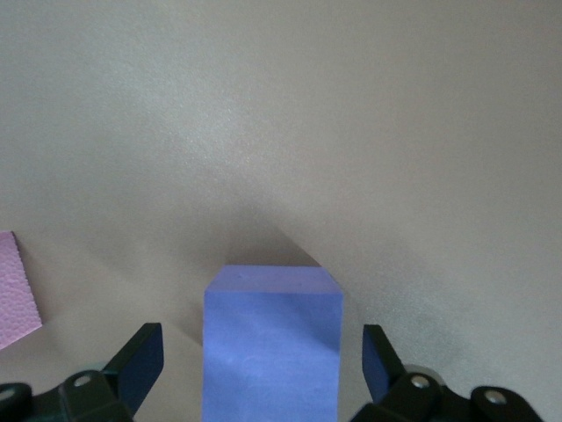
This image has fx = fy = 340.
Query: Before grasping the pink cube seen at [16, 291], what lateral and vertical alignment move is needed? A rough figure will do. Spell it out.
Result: fourteen centimetres left; two centimetres up
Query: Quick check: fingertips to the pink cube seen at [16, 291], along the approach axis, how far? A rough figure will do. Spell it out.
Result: three centimetres
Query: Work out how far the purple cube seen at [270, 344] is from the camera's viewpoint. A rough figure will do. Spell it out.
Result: fifteen centimetres
